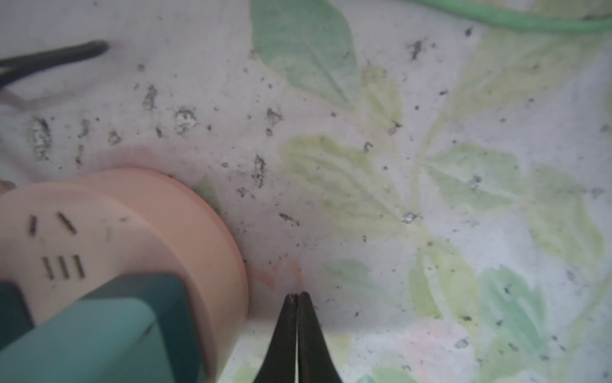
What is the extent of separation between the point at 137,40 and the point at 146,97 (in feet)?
0.065

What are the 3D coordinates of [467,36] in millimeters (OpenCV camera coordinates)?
(58, -47, 73)

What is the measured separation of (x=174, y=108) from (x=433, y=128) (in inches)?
3.98

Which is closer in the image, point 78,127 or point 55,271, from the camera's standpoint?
point 55,271

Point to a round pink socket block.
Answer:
(149, 232)

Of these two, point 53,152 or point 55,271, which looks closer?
point 55,271

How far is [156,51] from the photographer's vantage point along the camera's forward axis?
0.084 m

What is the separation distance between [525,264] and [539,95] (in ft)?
0.198

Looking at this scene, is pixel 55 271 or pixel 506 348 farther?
pixel 506 348

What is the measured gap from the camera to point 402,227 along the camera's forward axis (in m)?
0.088

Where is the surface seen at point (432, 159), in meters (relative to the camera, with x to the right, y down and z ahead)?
(0.051, -0.009, 0.082)

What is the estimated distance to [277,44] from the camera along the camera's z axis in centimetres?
7.9

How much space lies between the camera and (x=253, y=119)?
0.281 feet

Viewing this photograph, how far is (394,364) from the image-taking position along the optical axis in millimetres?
101

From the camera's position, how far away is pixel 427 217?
86mm

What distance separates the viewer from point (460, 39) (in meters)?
0.073

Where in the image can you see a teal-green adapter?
[99,331]

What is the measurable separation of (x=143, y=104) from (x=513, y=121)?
14.1cm

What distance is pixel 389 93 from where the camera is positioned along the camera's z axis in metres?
0.079
